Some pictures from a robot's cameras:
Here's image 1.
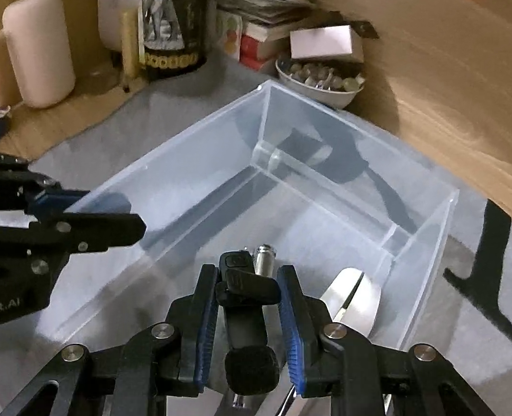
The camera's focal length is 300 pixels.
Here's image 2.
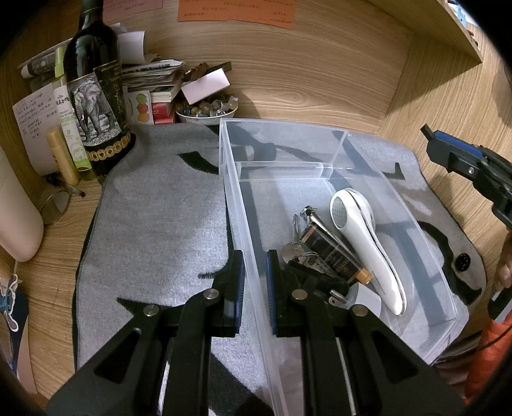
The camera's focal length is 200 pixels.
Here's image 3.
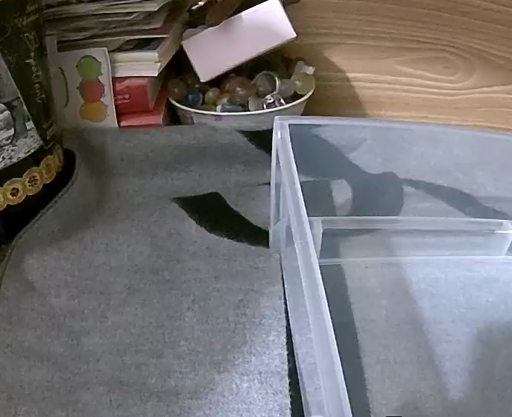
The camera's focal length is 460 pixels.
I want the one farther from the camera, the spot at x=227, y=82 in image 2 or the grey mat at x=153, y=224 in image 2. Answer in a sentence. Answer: That's the spot at x=227, y=82 in image 2.
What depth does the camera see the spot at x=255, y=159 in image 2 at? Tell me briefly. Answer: Roughly 22.6 cm.
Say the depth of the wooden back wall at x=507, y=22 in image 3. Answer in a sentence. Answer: That's 35.2 cm.
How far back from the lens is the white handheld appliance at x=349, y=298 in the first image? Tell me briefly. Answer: Roughly 14.8 cm from the viewpoint.
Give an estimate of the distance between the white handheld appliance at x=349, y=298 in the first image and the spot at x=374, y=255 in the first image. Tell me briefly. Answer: Just about 8.0 cm.
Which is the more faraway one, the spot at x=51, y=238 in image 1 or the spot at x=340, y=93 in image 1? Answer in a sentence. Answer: It's the spot at x=340, y=93 in image 1.
